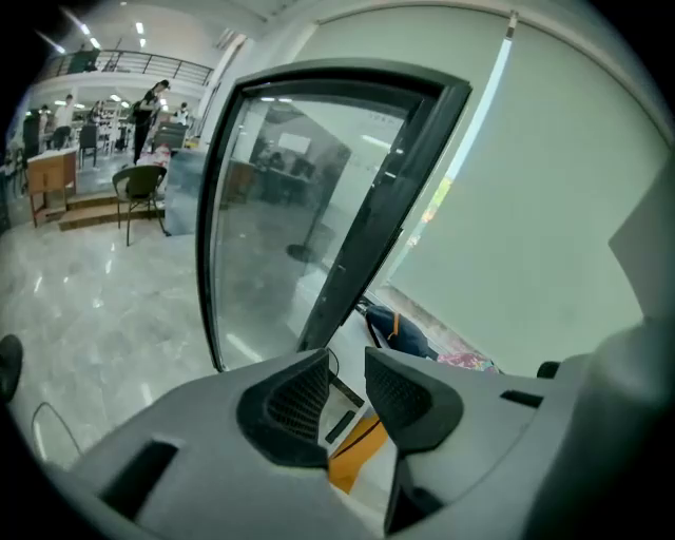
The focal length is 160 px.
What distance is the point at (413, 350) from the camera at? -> Approximately 0.612 m.
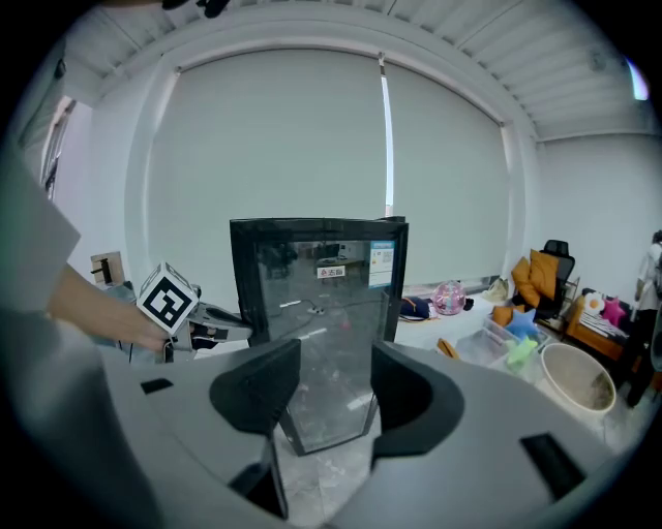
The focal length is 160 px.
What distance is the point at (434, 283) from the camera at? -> Approximately 1.224 m.
